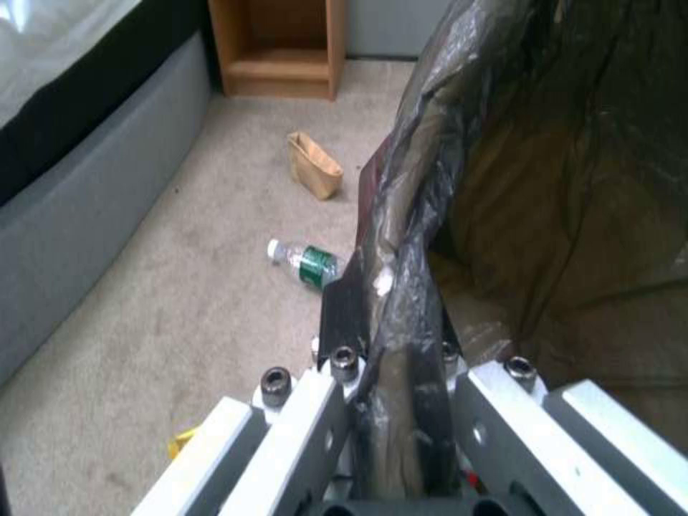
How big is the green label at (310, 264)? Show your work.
Real span ≈ 5.1 cm
Edges: (301, 260), (325, 271)
Span in pixels = √((325 - 301)² + (271 - 260)²) = 26 px
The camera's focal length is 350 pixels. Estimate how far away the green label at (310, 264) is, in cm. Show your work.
Distance = focal length · real span / span in pixels = 350 · 5.1 / 26 = 68.7 cm
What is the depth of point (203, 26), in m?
1.05
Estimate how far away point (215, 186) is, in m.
0.91
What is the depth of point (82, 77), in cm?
66.7
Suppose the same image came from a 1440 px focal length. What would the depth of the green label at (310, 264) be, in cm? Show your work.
Distance = focal length · real span / span in pixels = 1440 · 5.1 / 26 = 282.5 cm
